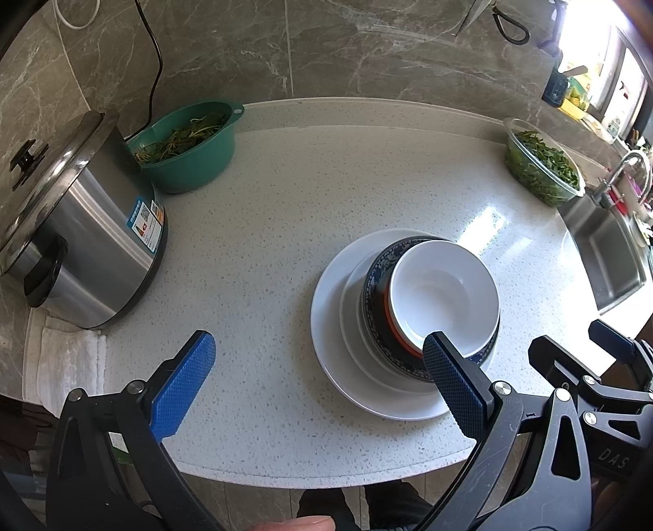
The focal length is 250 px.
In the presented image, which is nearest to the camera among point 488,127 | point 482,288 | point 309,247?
point 482,288

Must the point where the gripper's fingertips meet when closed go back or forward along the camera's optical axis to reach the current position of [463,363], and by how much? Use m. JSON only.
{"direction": "back", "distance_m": 0.051}

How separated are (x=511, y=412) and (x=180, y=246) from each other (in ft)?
1.157

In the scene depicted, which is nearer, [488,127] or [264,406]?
[264,406]

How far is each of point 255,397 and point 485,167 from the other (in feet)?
1.769

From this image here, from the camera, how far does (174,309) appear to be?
9.83 inches

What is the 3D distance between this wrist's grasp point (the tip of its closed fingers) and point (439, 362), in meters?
0.063

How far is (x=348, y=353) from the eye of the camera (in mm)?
215

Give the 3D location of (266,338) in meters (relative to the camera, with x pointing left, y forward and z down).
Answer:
(0.055, 0.238, 0.066)

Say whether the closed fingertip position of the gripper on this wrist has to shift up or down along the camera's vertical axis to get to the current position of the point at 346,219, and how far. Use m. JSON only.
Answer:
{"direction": "up", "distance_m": 0.100}

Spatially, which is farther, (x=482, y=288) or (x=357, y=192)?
(x=357, y=192)

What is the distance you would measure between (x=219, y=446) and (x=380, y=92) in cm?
57.0

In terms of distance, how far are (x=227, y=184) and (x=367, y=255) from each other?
243 mm

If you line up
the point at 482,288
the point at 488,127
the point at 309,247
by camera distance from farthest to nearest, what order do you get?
the point at 488,127, the point at 309,247, the point at 482,288

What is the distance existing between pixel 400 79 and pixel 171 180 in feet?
1.385

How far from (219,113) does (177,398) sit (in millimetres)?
426

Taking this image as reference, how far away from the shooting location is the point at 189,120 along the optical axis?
0.345 meters

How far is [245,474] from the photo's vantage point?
171 millimetres

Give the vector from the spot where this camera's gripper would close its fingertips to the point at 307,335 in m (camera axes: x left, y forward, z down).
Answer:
(0.015, 0.110, 0.028)

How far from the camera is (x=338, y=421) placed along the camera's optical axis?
0.201m

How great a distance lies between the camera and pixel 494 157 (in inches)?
16.21

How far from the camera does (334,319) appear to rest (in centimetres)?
23.1

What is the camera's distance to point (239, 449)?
183mm

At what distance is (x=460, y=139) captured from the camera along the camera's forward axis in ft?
1.407

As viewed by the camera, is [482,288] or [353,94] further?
[353,94]

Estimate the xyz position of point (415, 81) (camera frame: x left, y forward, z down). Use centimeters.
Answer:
(-17.2, 33.9, -35.2)

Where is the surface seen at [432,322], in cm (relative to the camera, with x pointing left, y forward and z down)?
(-8.9, 18.4, 4.1)
